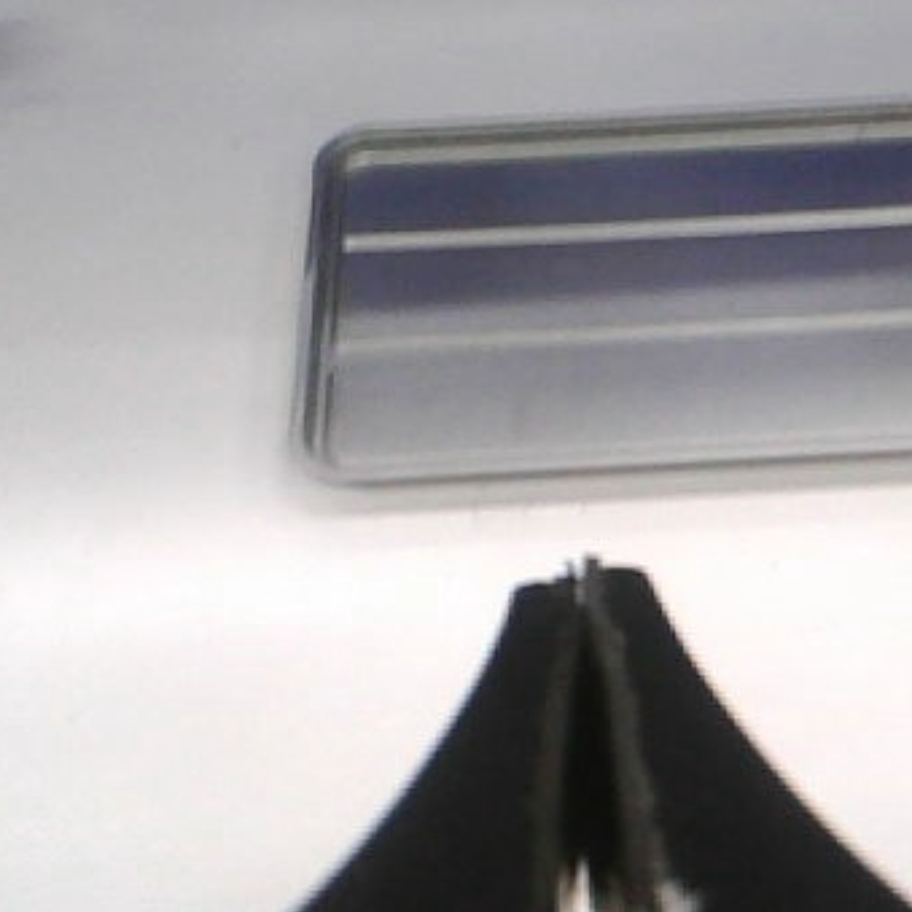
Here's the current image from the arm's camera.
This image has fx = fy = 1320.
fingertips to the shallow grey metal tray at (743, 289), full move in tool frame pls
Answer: right 5.2 centimeters, down 6.5 centimeters, forward 28.7 centimeters
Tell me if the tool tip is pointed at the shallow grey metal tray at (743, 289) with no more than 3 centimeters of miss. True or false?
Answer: false
